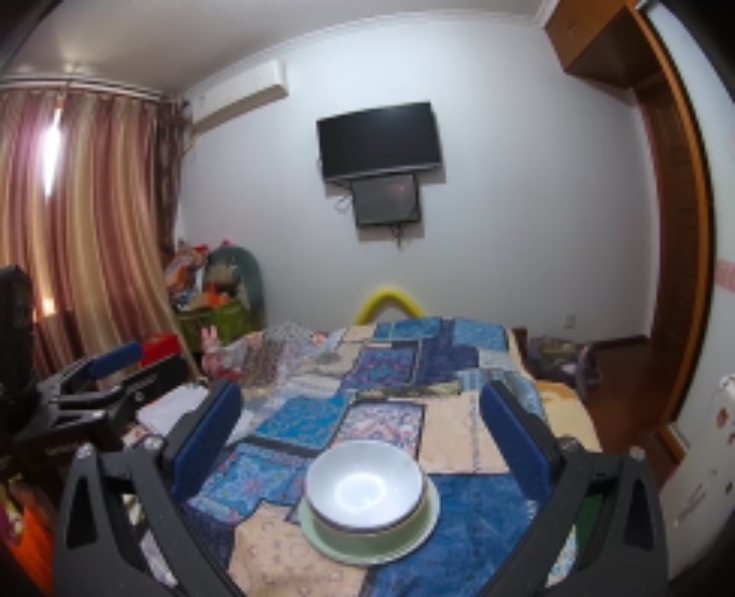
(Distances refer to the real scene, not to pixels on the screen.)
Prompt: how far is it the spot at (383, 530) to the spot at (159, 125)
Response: 274.2 cm or so.

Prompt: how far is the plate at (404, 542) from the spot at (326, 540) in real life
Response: 9.7 cm

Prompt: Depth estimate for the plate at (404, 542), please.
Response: Looks like 25.1 cm.

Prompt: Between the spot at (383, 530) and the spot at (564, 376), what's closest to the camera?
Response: Closer: the spot at (383, 530)

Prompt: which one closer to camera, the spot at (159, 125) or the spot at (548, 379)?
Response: Looks like the spot at (548, 379).

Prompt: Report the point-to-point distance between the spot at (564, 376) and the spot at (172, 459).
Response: That's roughly 172.4 cm.

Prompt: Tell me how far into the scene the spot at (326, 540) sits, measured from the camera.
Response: About 26.3 cm.

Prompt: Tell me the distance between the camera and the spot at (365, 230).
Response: The spot at (365, 230) sits about 173.4 cm away.

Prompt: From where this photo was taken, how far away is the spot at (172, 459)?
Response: The camera is 6.5 cm from the spot at (172, 459).

